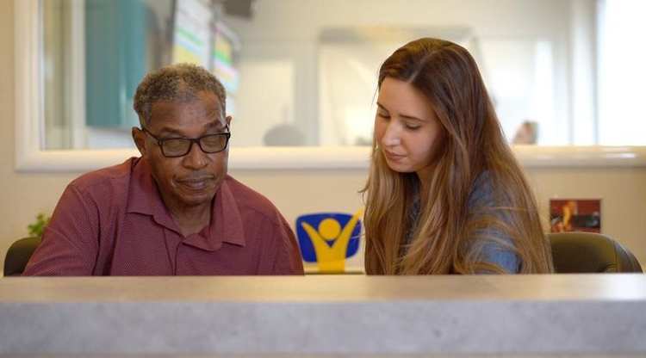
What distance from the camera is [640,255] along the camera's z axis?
315 cm

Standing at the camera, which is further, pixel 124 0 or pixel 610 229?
pixel 124 0

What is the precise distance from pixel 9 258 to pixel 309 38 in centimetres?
219

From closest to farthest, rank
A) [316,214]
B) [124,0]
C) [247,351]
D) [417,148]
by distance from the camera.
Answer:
[247,351] < [417,148] < [316,214] < [124,0]

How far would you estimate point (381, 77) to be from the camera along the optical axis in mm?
1911

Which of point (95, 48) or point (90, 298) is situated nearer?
point (90, 298)

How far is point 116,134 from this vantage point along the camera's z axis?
3547mm

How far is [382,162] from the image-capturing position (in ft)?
6.46

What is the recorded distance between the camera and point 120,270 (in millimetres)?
1875

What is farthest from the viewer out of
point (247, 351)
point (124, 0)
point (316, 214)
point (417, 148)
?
point (124, 0)

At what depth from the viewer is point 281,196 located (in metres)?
3.22

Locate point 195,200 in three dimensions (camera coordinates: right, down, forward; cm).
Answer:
(-28, 5, 190)

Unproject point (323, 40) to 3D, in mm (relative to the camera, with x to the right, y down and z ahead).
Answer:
(2, -649, 4141)

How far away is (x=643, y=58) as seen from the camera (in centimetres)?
345

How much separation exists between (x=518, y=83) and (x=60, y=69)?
2.02m

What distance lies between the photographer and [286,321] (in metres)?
0.85

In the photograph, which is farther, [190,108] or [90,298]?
[190,108]

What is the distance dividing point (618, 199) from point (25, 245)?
202 centimetres

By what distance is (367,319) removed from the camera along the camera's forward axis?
0.85 metres

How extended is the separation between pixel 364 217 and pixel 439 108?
14.6 inches

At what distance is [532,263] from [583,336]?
2.76ft

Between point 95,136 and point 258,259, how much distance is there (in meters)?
1.77

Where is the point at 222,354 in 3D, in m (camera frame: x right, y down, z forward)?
(-0.10, 0.17, 0.85)
